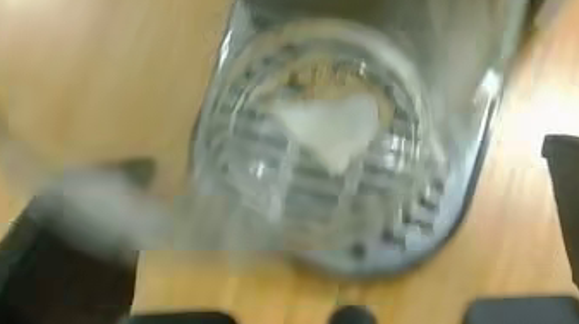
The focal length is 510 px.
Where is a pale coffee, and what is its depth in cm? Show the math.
Position in the image: (325, 120)
Edge pixels: (294, 139), (377, 129)
Apparent size = sqrt((377 - 294)**2 + (139 - 129)**2) = 84 px
Real size ~ 2.4 cm
Depth = focal length * real size / apparent size = 510 * 2.4 / 84 = 14.6 cm
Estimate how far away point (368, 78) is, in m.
0.142
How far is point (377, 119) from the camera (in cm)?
14.1
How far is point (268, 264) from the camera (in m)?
0.168
